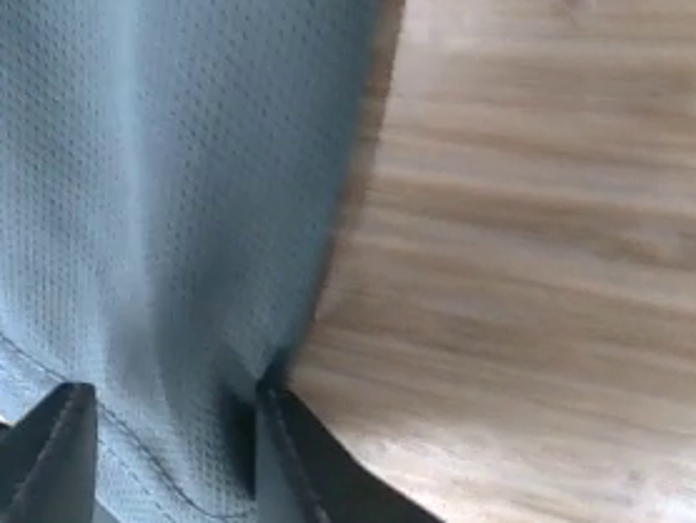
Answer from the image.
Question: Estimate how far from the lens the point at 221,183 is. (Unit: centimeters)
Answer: 11.9 cm

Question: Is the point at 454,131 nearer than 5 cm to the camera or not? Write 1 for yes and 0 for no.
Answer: 0

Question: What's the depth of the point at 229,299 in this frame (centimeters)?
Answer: 13.0 cm

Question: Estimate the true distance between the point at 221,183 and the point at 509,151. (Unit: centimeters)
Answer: 3.4 cm

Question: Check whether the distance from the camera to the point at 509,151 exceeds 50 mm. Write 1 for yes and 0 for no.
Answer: 1

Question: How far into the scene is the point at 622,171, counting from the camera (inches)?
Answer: 4.2 in

